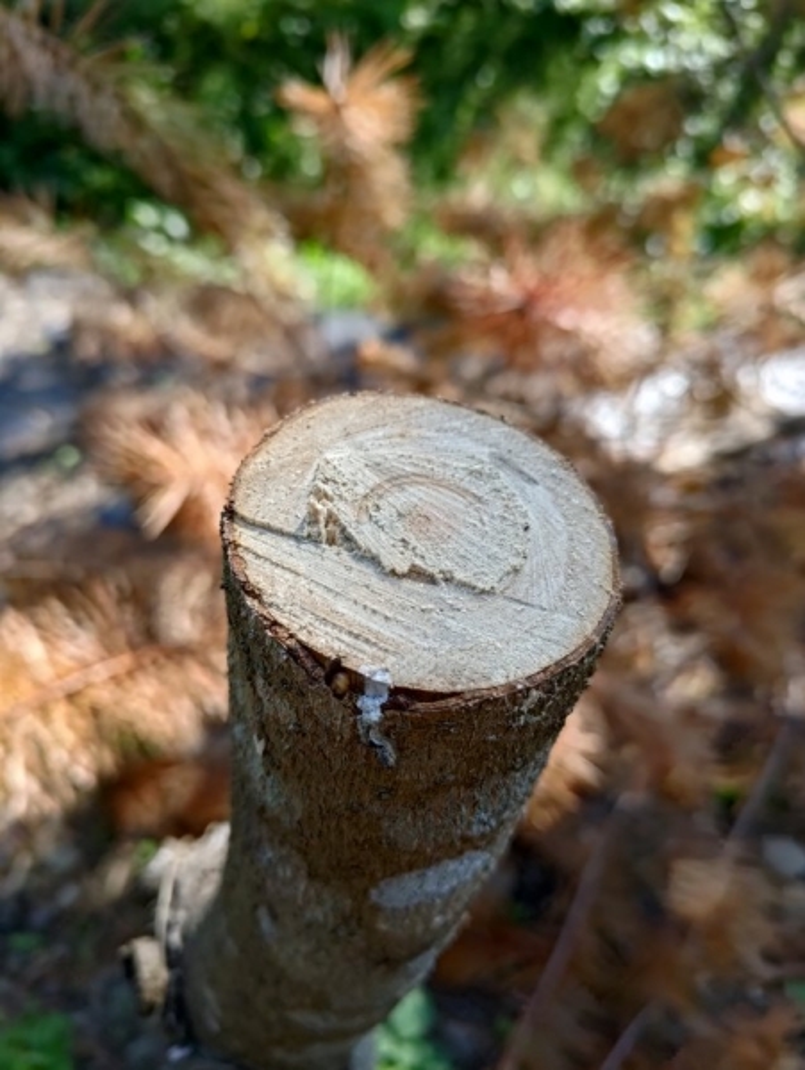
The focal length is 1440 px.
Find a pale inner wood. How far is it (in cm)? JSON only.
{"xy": [422, 541], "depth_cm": 28.6}
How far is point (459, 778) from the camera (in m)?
0.284
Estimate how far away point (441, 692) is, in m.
0.270
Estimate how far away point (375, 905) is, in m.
0.311
